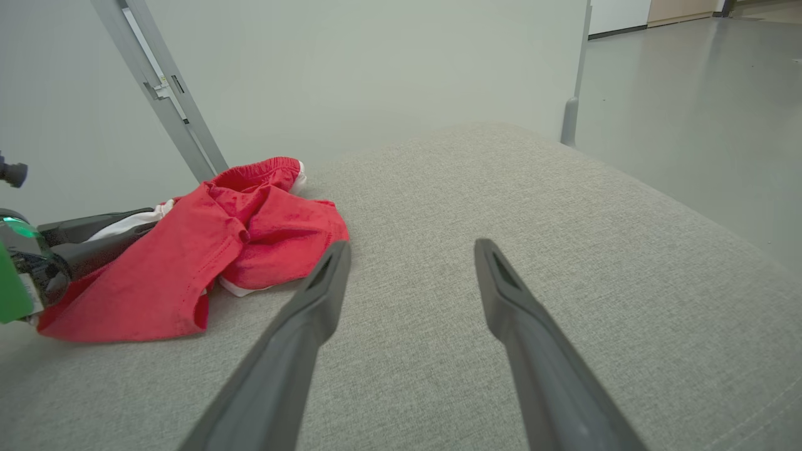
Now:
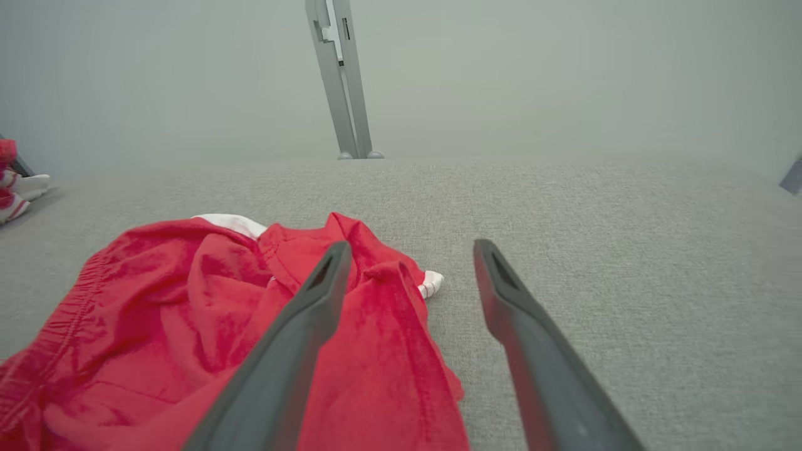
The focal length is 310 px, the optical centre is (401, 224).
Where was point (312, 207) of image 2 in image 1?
hidden
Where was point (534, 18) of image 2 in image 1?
[338, 49]
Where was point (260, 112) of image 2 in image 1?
[111, 178]
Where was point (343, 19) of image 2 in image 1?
[172, 76]
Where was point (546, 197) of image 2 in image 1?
[358, 172]
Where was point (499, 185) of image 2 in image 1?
[326, 174]
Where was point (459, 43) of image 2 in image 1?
[285, 78]
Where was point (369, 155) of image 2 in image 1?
hidden
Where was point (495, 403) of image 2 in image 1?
hidden
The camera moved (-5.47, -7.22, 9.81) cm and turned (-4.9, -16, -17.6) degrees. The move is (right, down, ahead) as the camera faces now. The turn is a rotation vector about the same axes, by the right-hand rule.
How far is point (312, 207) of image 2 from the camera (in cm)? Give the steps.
Same point in image 1: hidden, so can't triangulate
Estimated depth ~ 30.7 cm
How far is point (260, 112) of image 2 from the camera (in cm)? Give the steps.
Same point in image 1: (111, 178)
Lens distortion: too large to triangulate
Estimated depth ~ 67.4 cm
